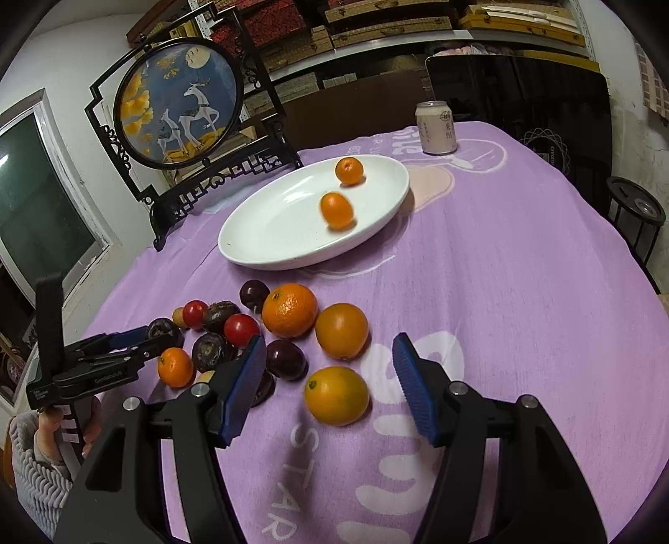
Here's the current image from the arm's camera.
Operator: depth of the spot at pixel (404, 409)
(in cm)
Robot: 13.4 cm
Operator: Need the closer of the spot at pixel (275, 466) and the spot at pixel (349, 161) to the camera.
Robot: the spot at pixel (275, 466)
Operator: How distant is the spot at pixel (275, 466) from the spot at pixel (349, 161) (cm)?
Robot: 35.8 cm
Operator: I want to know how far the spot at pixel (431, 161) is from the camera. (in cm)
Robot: 36.2 cm
